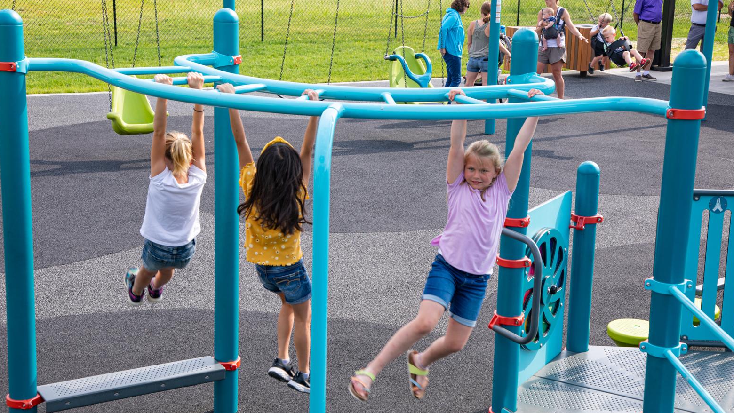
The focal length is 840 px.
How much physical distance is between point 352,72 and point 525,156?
12.9 metres

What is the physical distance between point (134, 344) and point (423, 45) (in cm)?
1233

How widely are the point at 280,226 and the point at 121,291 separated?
271 cm

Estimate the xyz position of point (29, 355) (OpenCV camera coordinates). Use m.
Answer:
(-1.56, 0.69, 3.88)

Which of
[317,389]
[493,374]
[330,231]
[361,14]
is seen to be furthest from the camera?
[361,14]

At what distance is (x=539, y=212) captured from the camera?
4001 mm

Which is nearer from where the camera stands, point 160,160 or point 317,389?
point 317,389

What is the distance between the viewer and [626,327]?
5165 mm

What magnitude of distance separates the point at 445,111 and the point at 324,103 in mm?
390

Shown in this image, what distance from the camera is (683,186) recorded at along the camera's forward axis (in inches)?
108

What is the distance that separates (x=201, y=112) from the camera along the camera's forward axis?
3.99 m

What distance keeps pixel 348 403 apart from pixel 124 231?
139 inches

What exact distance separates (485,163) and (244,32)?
55.1ft

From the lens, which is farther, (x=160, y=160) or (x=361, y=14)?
(x=361, y=14)

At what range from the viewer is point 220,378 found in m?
4.26

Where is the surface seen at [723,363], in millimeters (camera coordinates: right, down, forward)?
(1894, 833, 4428)

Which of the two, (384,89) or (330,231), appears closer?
(384,89)

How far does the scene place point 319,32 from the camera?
20817 mm

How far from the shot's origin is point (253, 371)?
482 cm

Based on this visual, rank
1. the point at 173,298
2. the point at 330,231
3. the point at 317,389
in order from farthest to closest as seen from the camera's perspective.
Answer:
1. the point at 330,231
2. the point at 173,298
3. the point at 317,389

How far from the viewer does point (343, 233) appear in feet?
24.1

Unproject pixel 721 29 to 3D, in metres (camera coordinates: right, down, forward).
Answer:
(9.81, -4.89, 23.24)

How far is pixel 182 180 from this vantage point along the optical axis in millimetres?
4253
